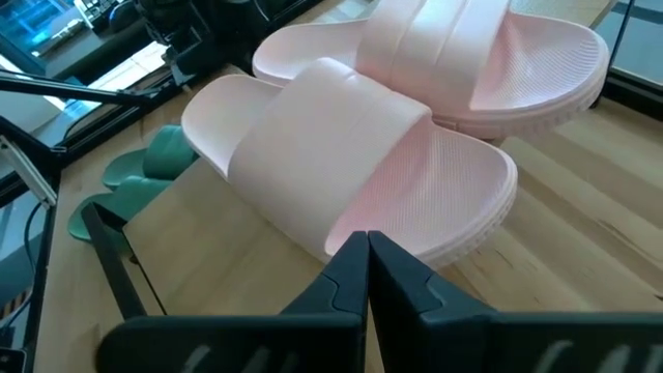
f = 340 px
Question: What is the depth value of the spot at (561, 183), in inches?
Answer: Around 12.6 inches.

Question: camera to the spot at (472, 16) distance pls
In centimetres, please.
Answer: Depth: 18.1 centimetres.

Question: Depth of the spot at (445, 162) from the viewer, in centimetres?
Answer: The spot at (445, 162) sits about 17.7 centimetres away.

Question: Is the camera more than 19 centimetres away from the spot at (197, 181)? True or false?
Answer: True.

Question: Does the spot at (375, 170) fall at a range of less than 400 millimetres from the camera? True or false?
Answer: True.

